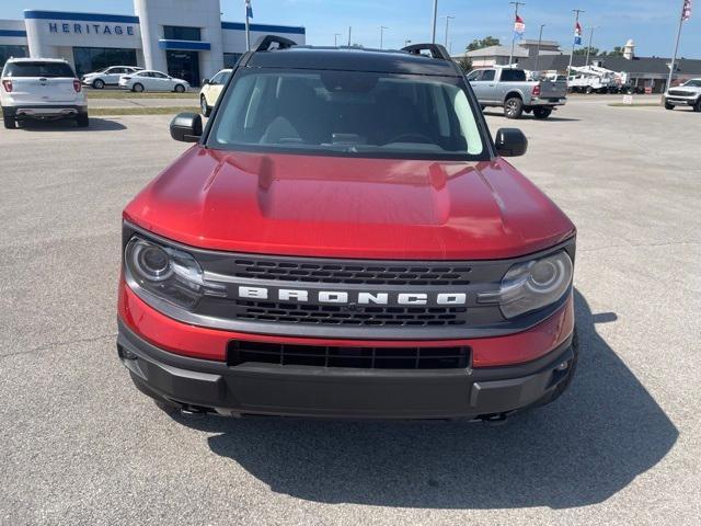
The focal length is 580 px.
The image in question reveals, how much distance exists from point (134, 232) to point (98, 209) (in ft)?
17.4

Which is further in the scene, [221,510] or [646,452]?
[646,452]

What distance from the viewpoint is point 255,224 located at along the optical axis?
2.23 meters

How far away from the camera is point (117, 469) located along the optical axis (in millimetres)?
2623

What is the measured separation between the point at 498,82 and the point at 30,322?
23.4 metres

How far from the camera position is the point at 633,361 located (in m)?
3.79

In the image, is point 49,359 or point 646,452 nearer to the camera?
point 646,452

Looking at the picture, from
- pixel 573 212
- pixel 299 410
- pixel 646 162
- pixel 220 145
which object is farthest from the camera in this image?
pixel 646 162

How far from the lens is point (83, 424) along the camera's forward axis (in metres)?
2.93

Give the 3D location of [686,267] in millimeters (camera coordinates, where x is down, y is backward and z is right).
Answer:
(49, -5723, 3306)

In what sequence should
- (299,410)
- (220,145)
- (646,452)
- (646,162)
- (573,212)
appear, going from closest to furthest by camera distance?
(299,410) < (646,452) < (220,145) < (573,212) < (646,162)

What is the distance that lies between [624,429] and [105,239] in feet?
16.6

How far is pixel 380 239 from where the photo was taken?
2172 mm

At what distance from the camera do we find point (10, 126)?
15.1 meters

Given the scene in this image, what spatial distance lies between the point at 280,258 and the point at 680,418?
2.46 m

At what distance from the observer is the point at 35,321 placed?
4.07m

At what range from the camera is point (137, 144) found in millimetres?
13352

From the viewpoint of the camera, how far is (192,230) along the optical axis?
2.23 meters

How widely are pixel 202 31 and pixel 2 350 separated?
56.5 m

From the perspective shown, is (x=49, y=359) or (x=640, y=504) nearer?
(x=640, y=504)

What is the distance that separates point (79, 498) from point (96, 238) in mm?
4066

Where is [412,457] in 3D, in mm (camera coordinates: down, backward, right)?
(934, -2791, 297)

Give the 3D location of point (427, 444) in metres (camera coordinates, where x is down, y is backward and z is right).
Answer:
(0.90, -2.89, 0.38)
